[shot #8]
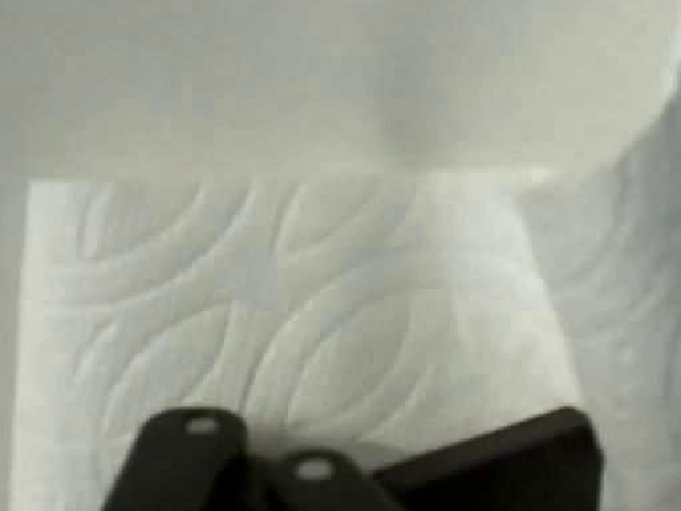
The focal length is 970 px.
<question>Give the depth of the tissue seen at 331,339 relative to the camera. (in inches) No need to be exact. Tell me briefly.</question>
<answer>Around 6 inches.</answer>
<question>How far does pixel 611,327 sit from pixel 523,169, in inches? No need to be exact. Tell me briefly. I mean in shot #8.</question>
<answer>Close to 1 inch.</answer>
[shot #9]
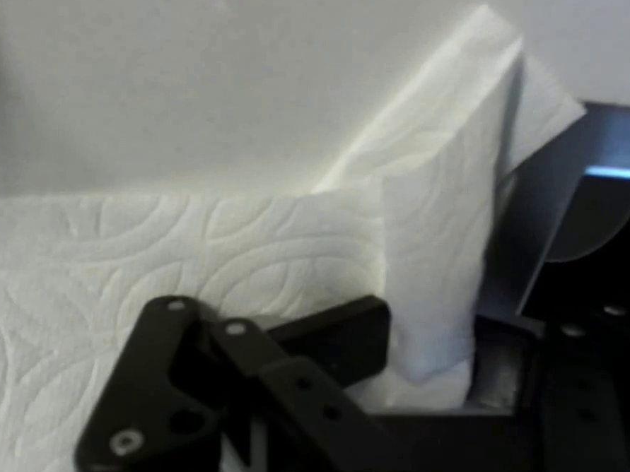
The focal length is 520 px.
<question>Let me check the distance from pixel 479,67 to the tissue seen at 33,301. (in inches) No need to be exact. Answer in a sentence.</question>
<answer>It's about 5 inches.</answer>
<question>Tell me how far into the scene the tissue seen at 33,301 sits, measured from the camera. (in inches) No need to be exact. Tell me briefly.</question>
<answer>About 5 inches.</answer>
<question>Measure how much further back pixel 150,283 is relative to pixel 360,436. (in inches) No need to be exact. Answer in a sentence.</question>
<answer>Pixel 150,283 sits 2 inches further back.</answer>
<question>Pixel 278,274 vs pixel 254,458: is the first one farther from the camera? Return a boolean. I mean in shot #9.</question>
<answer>true</answer>
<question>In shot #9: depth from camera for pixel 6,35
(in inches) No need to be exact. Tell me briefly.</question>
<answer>Around 4 inches.</answer>
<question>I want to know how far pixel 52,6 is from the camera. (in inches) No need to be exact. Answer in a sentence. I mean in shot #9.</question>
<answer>I'd estimate 4 inches.</answer>
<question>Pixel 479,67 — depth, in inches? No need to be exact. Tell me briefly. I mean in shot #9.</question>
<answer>5 inches.</answer>
